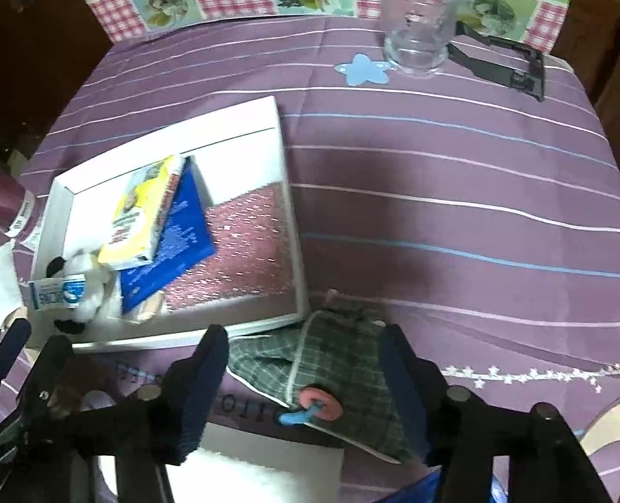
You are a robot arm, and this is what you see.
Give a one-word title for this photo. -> Tabletop
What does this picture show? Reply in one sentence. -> Black gripper fingers reach over a table with a striped purple cloth, where a white tray of small items sits beside a dark green plaid cloth.
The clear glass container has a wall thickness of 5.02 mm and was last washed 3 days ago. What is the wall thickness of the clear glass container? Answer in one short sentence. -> The wall of the clear glass container is 5.02 mm thick.
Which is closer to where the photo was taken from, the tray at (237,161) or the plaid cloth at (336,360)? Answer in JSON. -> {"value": "plaid cloth"}
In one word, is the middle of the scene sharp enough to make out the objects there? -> Yes
